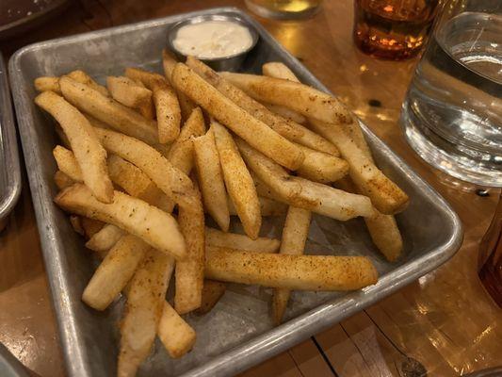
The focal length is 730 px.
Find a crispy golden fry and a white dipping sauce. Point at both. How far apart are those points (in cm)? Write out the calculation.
Crispy golden fry: pixel (290, 270), depth ≈ 35.5 cm
White dipping sauce: pixel (213, 39), depth ≈ 51.6 cm
Difference across the image ≈ 15.2 cm
Depth difference = 51.6 - 35.5 = 16.1 cm
Distance = √(difference across the image² + depth difference²) = √(15.2² + 16.1²) = 22.1 cm
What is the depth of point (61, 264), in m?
0.365
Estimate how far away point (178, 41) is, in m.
0.508
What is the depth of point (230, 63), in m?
0.503
